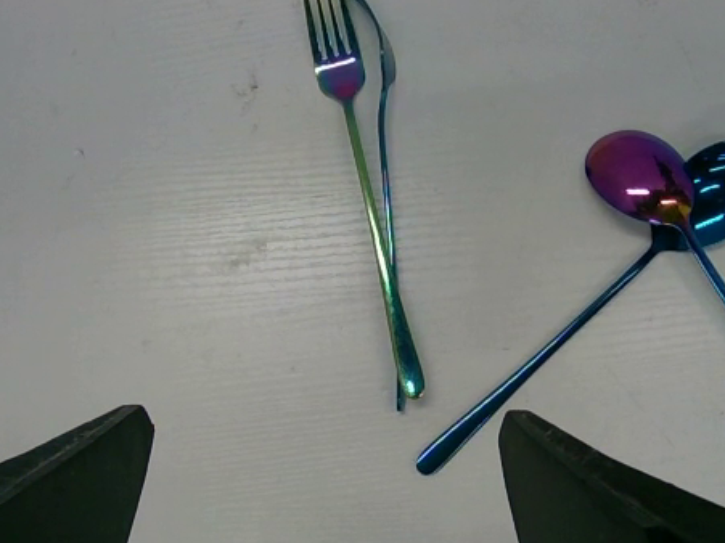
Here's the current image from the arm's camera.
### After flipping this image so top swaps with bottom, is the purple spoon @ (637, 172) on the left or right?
Right

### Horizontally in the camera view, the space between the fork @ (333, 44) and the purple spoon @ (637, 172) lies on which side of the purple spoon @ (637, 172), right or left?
Left

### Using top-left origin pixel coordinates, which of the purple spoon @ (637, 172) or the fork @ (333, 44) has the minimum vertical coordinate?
The fork

